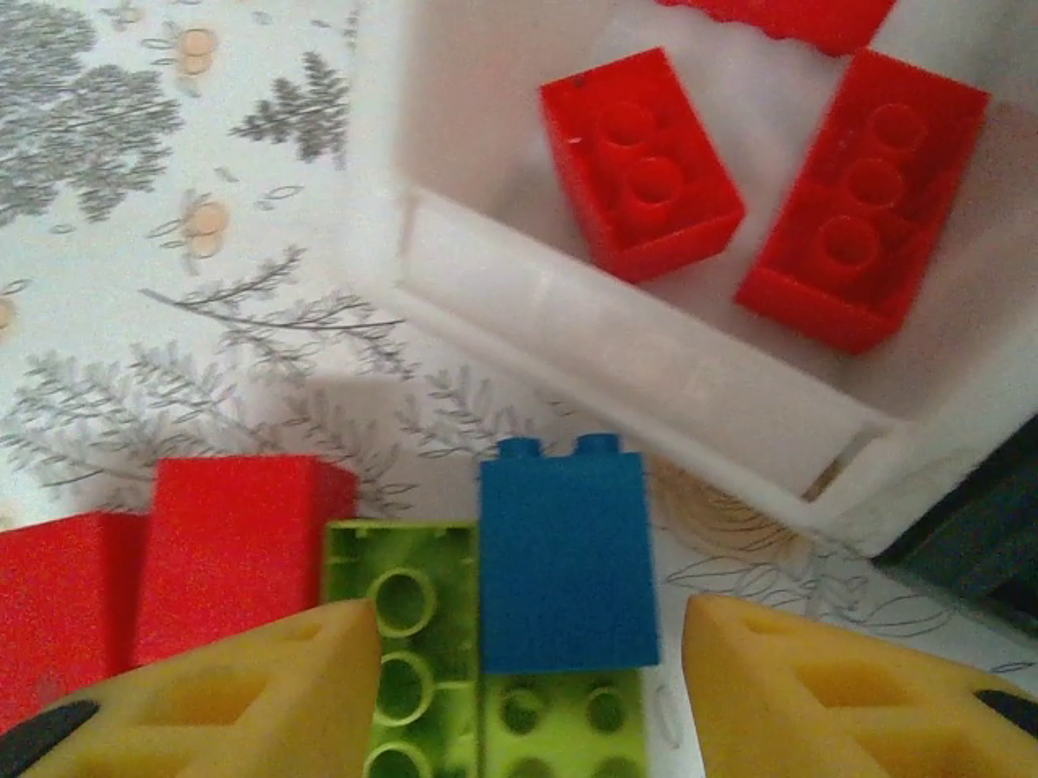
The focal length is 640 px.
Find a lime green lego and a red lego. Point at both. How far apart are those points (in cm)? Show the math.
Lime green lego: pixel (560, 725), depth: about 11.8 cm
Red lego: pixel (657, 203), depth: about 14.2 cm
Offset across the image: about 10.7 cm
Depth offset = 14.2 - 11.8 = 2.4 cm
Total distance = sqrt(offset across the image^2 + depth offset^2) = sqrt(10.7^2 + 2.4^2) = 11.0 cm
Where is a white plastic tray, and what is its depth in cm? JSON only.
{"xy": [463, 239], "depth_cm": 12.1}
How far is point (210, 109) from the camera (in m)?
0.181
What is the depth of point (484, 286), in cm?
12.4
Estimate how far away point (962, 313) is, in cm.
10.6
